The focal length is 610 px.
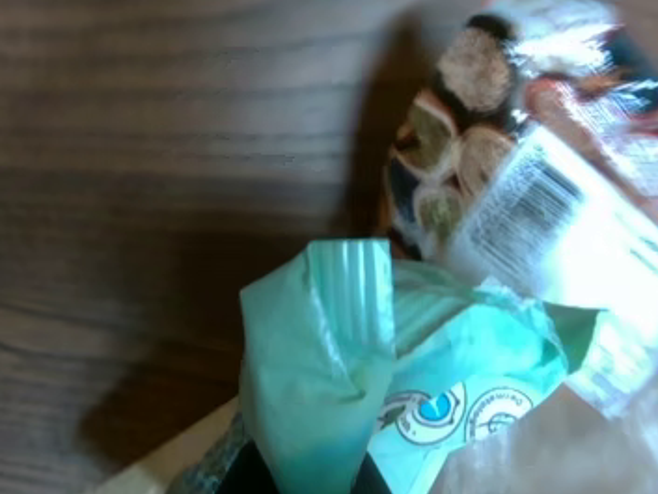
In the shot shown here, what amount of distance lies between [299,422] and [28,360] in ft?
0.472

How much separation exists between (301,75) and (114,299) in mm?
86

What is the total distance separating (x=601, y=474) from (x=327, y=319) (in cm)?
10.7

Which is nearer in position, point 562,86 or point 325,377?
point 325,377

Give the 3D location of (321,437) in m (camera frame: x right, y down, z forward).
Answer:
(-0.001, 0.021, 0.066)

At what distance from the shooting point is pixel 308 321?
0.068 m

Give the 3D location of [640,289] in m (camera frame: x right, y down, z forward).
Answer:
(0.070, 0.010, 0.138)

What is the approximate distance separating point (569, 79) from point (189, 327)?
0.124 metres

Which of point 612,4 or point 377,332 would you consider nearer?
point 377,332

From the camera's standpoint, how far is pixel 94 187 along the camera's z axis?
0.560 feet

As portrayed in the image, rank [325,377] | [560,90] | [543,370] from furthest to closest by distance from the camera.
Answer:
[560,90] → [543,370] → [325,377]

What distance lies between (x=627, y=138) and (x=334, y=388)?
103 mm

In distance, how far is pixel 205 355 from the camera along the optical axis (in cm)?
18.7

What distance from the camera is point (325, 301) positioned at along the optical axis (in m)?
0.069

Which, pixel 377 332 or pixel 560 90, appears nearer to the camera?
pixel 377 332

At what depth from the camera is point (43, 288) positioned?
0.175 m

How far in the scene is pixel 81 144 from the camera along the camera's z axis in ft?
0.550

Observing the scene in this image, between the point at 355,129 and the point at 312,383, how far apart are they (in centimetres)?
12.3

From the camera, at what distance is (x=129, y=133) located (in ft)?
0.555

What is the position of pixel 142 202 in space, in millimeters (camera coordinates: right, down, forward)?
(-54, -13, 174)

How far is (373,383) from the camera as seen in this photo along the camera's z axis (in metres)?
0.067

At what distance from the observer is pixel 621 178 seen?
0.446 ft

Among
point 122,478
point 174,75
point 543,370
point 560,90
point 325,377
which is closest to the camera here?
point 325,377
